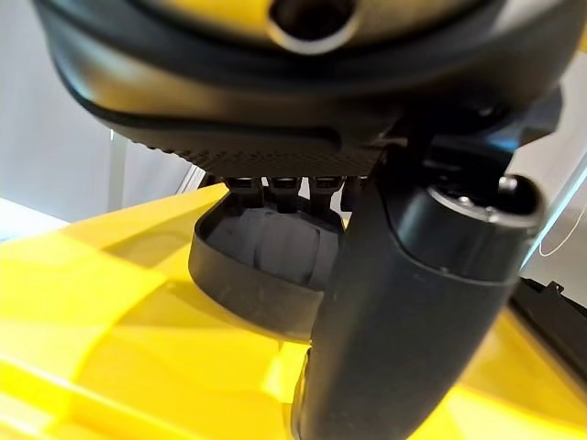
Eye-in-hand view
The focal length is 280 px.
Query: depth from camera for point x=303, y=81
Reply in plain English.
Result: Around 2.0 inches.
Query: Please determine whether point x=94, y=401 is closer to the camera than point x=321, y=317. Reply YES or NO.
Result: NO
Query: what is distance of point x=160, y=415 to the camera
Reply in plain English.
Result: I'd say 4.1 inches.
Query: am i right that point x=305, y=386 is further from camera than point x=276, y=125
Reply YES or NO.
Result: YES
